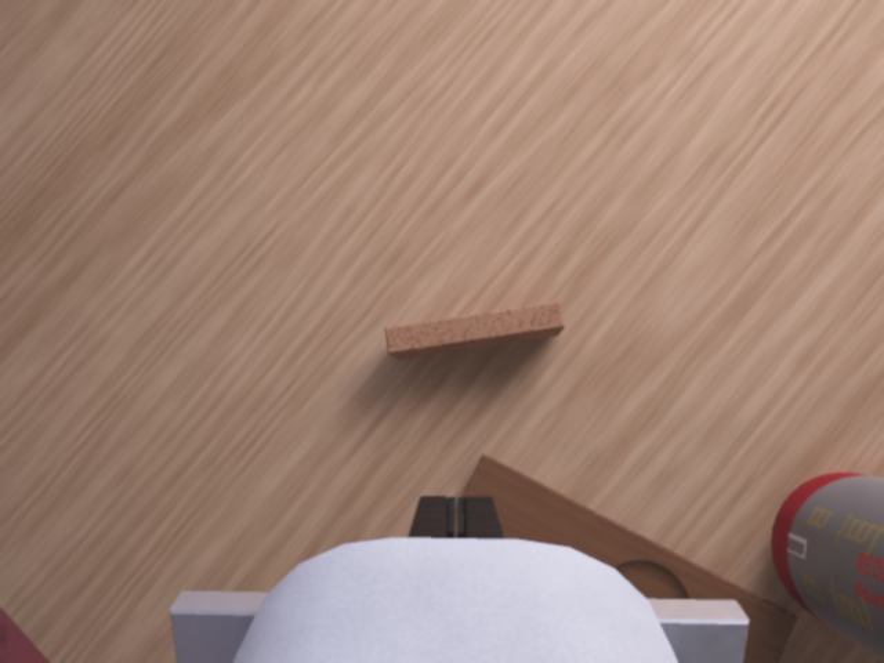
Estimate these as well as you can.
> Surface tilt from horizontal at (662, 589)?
About 0 degrees
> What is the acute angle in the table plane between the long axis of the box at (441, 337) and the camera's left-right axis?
About 8 degrees
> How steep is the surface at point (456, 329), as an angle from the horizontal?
About 0 degrees
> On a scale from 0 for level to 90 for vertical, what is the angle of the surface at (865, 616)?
About 90 degrees
